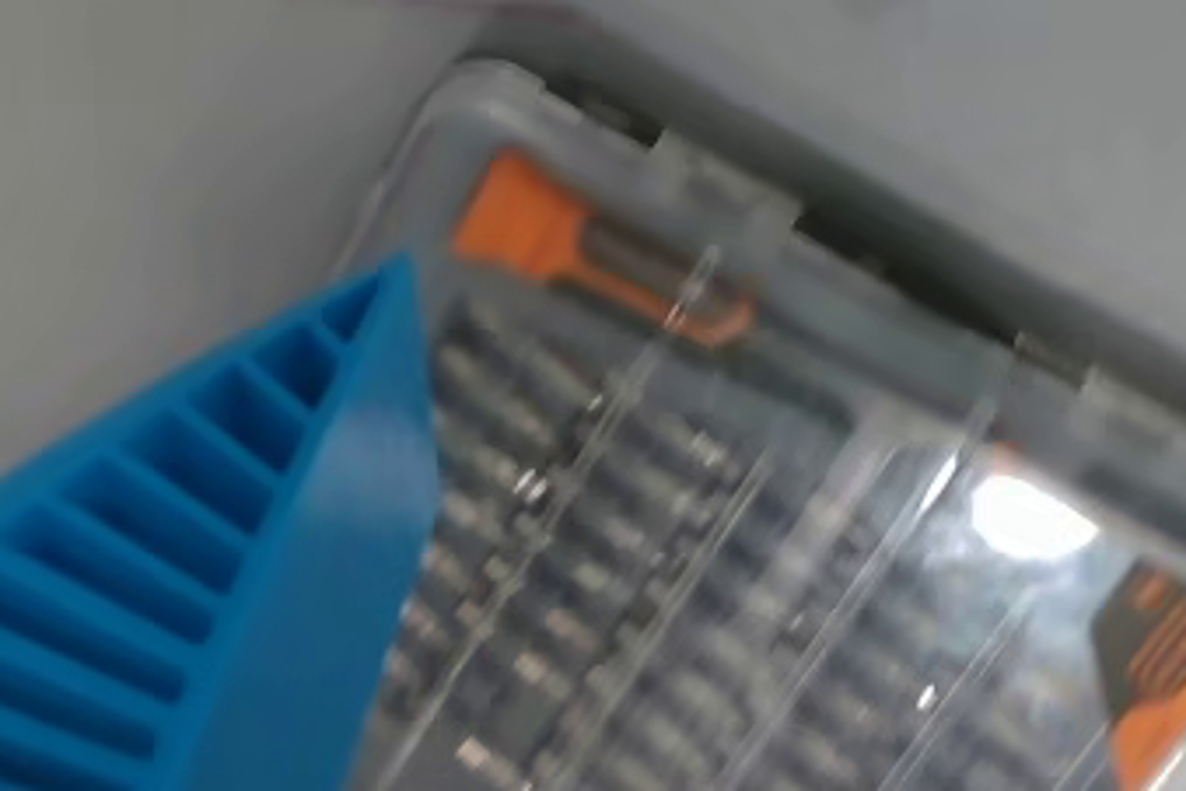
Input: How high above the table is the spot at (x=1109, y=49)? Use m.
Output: Around 0.000 metres.
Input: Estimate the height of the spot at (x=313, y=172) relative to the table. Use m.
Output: Around 0.000 metres.
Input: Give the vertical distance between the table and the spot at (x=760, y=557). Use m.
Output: Around 0.020 metres.
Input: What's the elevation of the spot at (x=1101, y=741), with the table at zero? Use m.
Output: Around 0.025 metres.
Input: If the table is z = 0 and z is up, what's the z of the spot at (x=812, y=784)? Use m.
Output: Around 0.022 metres.
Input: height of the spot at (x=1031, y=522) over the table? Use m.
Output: Around 0.020 metres.
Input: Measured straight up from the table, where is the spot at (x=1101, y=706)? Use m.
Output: Around 0.025 metres.
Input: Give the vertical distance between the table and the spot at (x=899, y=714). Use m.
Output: Around 0.022 metres.
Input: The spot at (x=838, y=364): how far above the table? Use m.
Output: Around 0.018 metres.
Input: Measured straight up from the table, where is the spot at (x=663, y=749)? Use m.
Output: Around 0.021 metres.
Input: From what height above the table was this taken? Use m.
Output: Around 0.323 metres.
